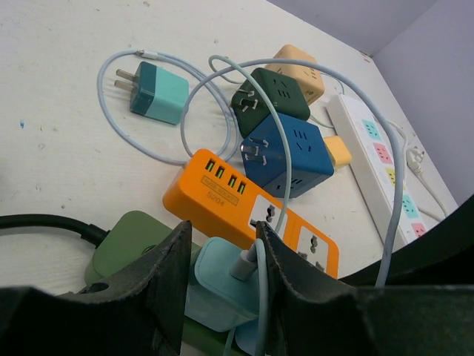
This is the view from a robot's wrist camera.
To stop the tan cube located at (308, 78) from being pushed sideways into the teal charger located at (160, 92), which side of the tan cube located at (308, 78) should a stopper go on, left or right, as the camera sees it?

left

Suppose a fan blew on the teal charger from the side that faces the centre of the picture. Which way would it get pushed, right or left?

left

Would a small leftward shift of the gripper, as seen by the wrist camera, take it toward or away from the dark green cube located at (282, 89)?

away from

